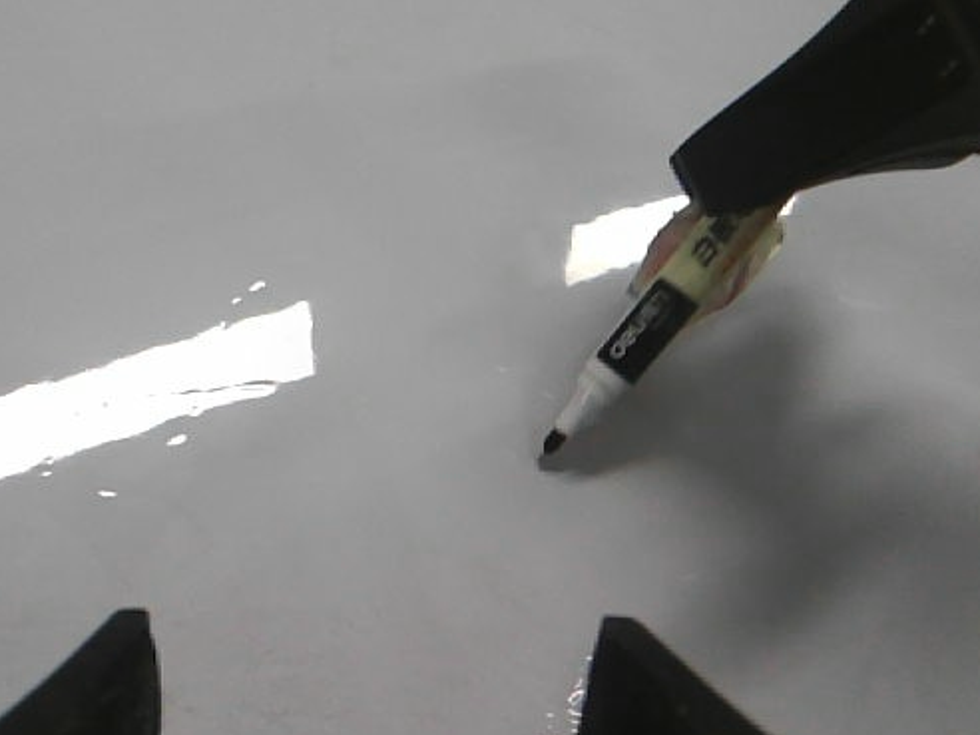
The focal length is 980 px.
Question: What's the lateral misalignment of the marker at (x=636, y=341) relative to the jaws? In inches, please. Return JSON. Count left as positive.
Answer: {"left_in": -3.0}

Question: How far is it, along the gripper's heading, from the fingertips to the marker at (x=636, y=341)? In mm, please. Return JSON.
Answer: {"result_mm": 168}

